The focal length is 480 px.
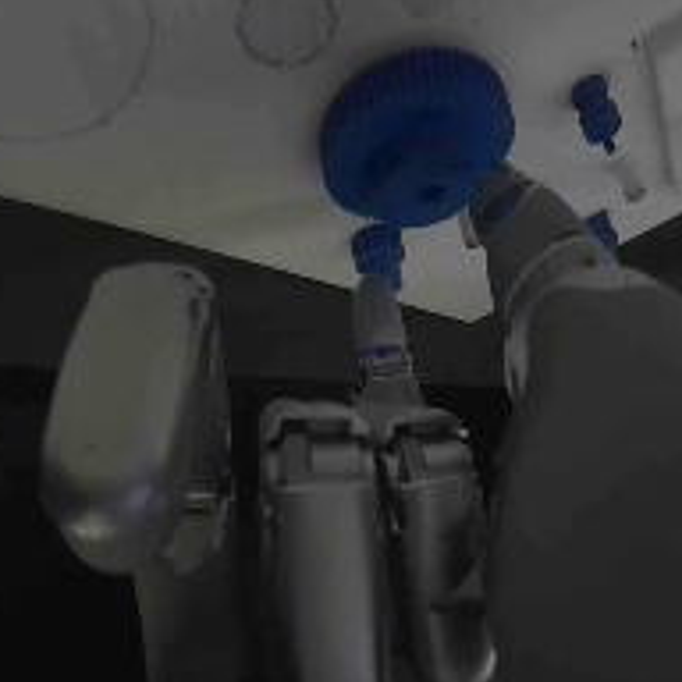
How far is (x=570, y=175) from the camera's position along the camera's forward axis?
186 mm

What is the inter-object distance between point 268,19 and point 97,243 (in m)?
0.097

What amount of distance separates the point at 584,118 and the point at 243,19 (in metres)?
0.106

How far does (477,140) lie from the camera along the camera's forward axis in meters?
0.126

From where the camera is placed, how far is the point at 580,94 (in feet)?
0.443

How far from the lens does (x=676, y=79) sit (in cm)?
12.2

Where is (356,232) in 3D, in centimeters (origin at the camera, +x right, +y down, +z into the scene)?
(0.6, -3.5, 19.3)

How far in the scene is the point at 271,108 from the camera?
128 millimetres

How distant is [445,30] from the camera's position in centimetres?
11.3

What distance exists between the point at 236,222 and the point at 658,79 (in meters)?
0.149

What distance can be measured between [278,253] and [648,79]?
5.85 inches

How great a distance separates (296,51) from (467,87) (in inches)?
1.75

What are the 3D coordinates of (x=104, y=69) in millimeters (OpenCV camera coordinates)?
(-59, -50, 105)

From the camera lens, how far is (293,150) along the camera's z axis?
14.5 cm

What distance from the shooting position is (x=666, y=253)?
0.305 meters

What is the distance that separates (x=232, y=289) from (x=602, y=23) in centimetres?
17.1

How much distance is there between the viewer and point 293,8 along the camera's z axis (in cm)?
10.3

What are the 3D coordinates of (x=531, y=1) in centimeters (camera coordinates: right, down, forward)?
(4.5, -7.2, 10.6)
